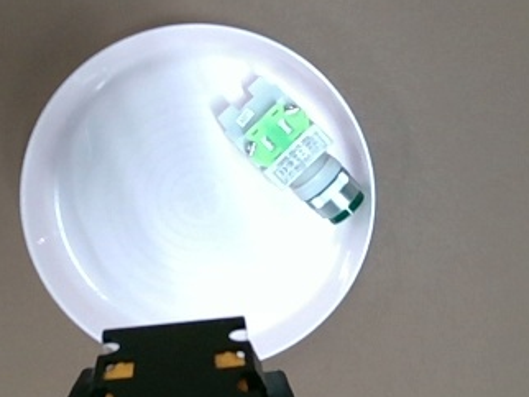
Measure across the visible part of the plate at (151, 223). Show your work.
Real span ≈ 18.2 cm
Opposite edges: (24, 167), (373, 205)
Apparent span = √((373 - 24)² + (205 - 167)²) = 351 px
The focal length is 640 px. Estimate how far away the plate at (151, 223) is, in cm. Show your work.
Depth = focal length · real span / apparent span = 640 · 18.2 / 351 = 33.2 cm
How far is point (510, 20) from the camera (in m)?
0.335
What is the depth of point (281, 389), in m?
0.144
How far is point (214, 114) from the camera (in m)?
0.337
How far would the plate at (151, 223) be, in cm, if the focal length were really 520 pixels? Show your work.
Depth = focal length · real span / apparent span = 520 · 18.2 / 351 = 27.0 cm
